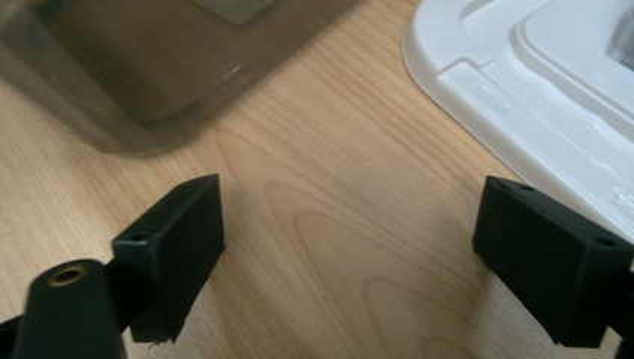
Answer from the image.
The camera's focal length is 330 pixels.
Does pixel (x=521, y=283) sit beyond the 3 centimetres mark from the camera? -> Yes
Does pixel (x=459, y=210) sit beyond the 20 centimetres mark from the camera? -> No
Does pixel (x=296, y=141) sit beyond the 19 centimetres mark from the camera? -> No
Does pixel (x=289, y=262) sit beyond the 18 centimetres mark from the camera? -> No
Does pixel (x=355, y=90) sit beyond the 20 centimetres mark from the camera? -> No
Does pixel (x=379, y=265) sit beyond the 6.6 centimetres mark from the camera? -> Yes
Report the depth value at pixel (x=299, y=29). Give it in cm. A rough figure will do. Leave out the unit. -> 15
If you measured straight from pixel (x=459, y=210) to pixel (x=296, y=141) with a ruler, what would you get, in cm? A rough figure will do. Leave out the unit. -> 6
